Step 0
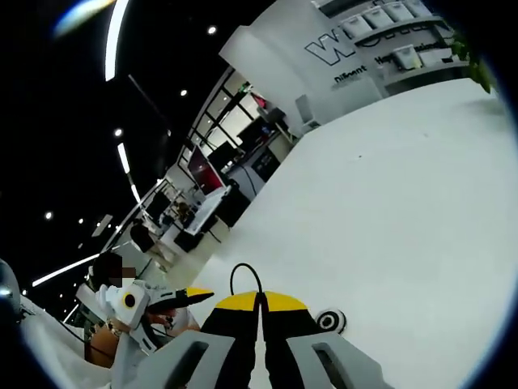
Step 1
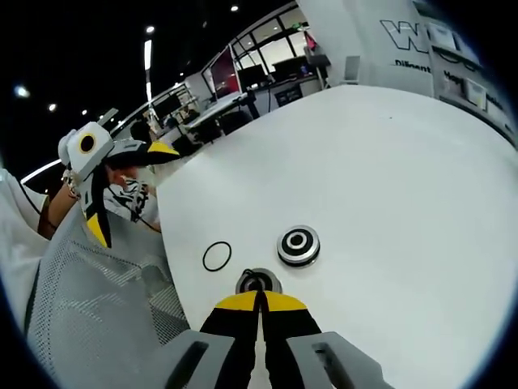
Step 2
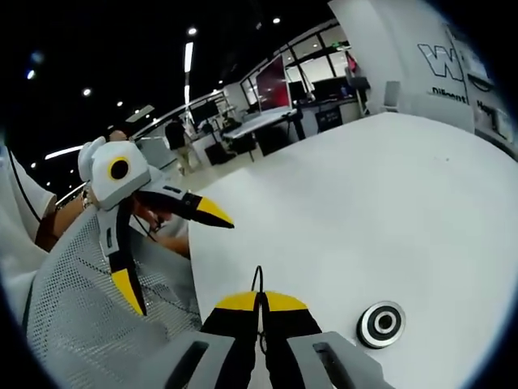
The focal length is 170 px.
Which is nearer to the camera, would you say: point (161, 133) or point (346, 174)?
point (346, 174)
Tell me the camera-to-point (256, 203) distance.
0.33 meters or so.
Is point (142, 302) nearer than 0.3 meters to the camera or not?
Yep
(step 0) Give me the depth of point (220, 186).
0.74 meters.
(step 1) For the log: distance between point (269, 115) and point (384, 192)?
The distance is about 0.57 meters.
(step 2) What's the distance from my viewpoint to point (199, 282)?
Somewhere near 0.21 meters.
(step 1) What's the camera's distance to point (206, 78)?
Roughly 3.90 meters from the viewpoint.
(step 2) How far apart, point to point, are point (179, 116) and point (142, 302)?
About 5.56 meters, straight-line.
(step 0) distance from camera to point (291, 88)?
The depth is 1.85 meters.
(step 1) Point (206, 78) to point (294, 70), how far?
About 3.33 meters.
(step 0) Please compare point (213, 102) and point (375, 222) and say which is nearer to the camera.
Point (375, 222), it seems.
